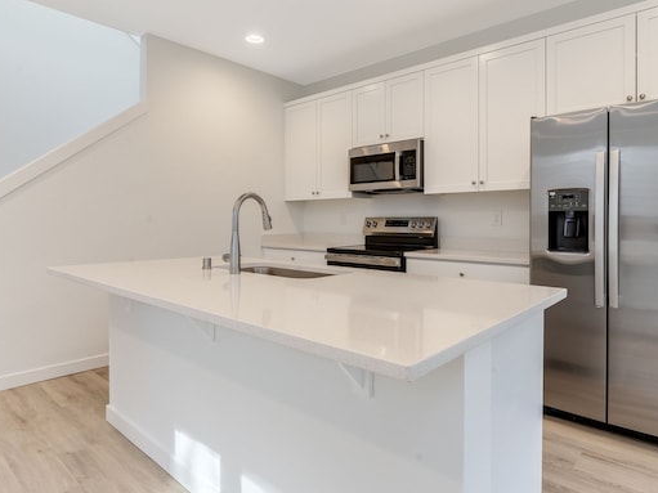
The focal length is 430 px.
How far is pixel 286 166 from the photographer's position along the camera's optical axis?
449cm

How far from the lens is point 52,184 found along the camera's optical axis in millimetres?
2931

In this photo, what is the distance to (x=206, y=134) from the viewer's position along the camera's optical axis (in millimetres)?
3782

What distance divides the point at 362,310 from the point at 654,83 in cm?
234

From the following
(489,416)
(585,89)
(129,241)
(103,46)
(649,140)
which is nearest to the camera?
(489,416)

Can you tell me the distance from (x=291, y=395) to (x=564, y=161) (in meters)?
1.98

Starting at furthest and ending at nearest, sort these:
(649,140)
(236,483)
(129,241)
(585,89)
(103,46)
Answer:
1. (103,46)
2. (129,241)
3. (585,89)
4. (649,140)
5. (236,483)

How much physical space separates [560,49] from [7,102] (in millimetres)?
4322

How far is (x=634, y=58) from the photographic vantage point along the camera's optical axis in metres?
2.43

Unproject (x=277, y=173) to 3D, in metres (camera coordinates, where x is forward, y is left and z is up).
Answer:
(4.43, 0.55, 0.78)

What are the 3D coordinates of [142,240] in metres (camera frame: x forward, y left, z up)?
(3.42, 1.53, 0.06)

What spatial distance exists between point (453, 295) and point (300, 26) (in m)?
2.64

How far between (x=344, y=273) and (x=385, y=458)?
98 centimetres

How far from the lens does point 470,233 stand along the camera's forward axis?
137 inches

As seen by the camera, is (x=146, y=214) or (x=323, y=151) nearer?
(x=146, y=214)

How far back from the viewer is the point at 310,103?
4.20 meters

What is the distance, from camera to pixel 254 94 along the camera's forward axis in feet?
13.6

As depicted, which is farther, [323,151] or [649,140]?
[323,151]

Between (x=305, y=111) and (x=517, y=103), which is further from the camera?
(x=305, y=111)

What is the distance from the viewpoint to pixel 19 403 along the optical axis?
8.51 feet

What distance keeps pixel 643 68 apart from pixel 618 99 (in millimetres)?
187

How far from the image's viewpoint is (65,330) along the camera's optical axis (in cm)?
307

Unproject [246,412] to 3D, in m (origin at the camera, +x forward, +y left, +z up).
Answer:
(1.56, 0.30, -0.60)
